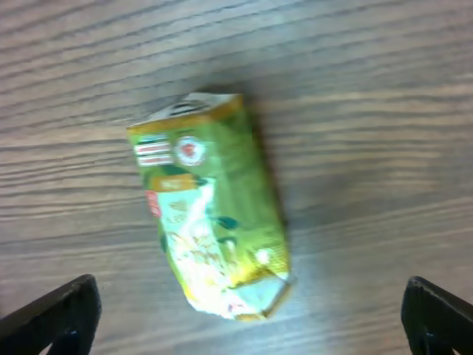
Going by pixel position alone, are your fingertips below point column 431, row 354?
No.
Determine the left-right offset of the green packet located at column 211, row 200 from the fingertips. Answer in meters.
My estimate is 0.020 meters to the left.
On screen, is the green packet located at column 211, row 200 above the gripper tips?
Yes.
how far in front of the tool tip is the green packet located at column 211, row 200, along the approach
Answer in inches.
Estimated 2.8 inches.
